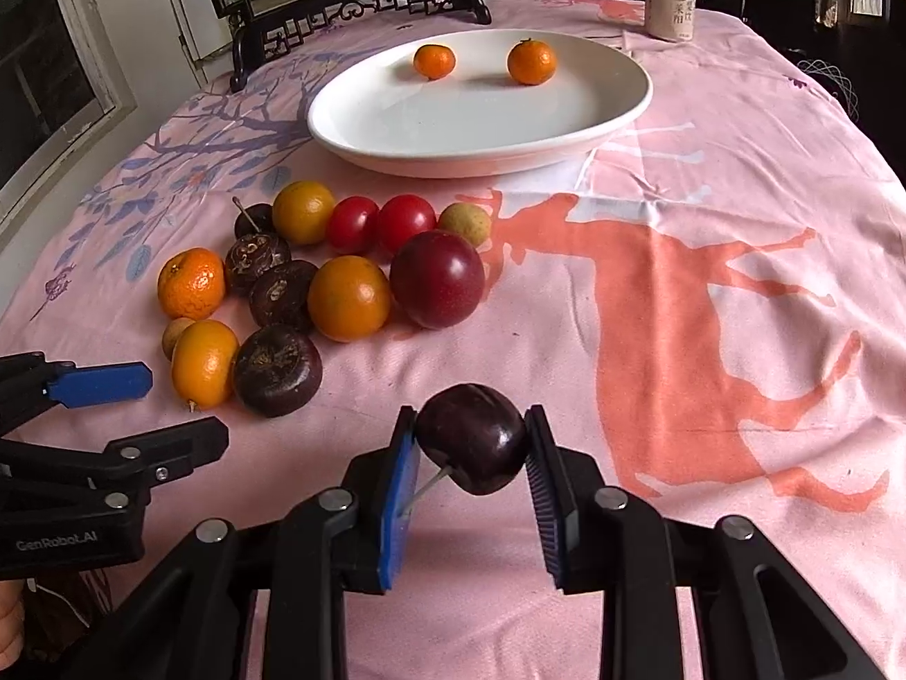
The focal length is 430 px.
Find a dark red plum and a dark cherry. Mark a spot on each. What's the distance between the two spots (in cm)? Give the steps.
Dark red plum: at (437, 278), depth ≈ 16.3 cm
Dark cherry: at (473, 437), depth ≈ 10.0 cm
Offset across the image ≈ 4.5 cm
Depth offset = 16.3 − 10.0 = 6.3 cm
Straight-line distance = √(offset across the image² + depth offset²) = √(4.5² + 6.3²) = 7.7 cm
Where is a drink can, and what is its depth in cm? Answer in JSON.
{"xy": [670, 5], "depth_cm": 37.2}
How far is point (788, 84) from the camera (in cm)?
30.4
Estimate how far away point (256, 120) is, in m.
0.380
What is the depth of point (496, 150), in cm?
20.3
